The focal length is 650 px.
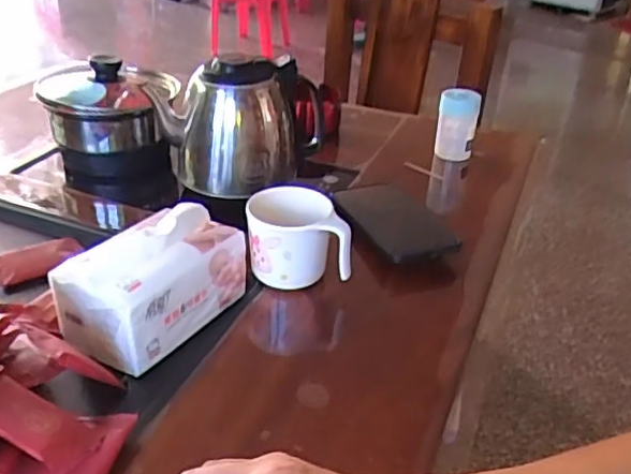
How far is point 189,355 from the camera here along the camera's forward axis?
1.752 ft

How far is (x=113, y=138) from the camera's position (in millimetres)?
758

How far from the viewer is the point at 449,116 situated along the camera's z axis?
86.8 cm

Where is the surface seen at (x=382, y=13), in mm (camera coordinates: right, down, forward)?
(165, -551, 1602)

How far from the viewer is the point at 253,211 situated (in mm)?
566

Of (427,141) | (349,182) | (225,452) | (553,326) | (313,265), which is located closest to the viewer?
(225,452)

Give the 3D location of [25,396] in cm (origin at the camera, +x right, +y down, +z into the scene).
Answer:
(-18.7, 10.2, 41.2)

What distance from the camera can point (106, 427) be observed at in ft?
1.389

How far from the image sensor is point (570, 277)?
196.6cm

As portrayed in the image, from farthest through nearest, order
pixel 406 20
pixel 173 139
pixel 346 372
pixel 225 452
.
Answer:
pixel 406 20, pixel 173 139, pixel 346 372, pixel 225 452

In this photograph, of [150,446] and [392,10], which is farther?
[392,10]

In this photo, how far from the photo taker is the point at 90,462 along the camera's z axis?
39.3 cm

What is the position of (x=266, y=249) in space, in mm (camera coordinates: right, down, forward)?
(-42, 11, 558)

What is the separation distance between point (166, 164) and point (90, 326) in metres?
0.357

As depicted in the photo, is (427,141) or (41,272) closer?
(41,272)

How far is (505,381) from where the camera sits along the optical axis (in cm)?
155.0

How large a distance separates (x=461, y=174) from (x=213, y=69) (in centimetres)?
37.3

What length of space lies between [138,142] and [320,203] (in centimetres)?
30.1

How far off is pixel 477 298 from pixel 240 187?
0.278 m

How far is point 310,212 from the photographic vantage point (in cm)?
57.9

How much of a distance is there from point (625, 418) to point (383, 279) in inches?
44.22

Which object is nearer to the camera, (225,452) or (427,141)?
(225,452)

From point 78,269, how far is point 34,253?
0.509 feet
